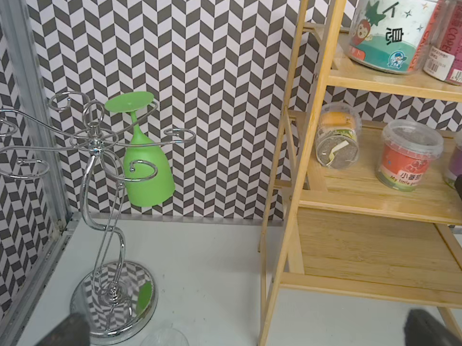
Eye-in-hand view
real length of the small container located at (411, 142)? The estimate for the length of the small container located at (411, 142) is 8.6 cm.
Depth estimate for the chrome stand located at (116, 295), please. From where the picture was taken, the chrome stand located at (116, 295) is about 56.7 cm away.
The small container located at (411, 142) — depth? The camera is separated from the small container located at (411, 142) by 38.8 cm.
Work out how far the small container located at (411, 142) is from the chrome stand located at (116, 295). The vector from the small container located at (411, 142) to the chrome stand located at (116, 295) has a length of 52.5 cm.
